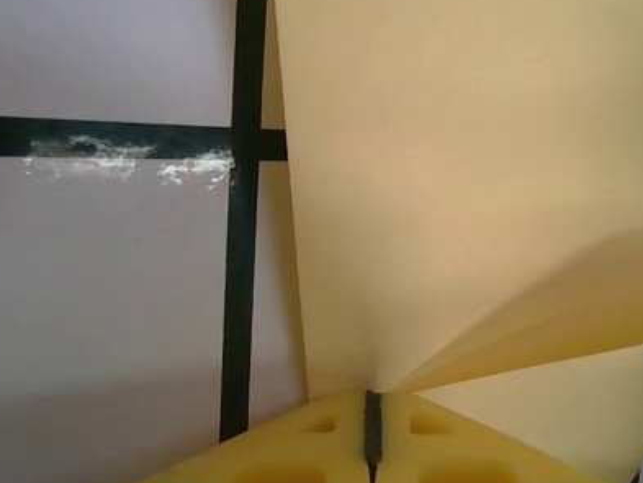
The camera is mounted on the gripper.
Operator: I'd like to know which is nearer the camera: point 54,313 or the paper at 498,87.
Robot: Point 54,313
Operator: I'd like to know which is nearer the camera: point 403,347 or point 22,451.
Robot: Point 22,451
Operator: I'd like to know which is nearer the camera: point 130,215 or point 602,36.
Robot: Point 130,215
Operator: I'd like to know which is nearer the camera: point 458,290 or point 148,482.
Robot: Point 148,482
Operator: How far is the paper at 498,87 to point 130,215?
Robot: 6.1cm
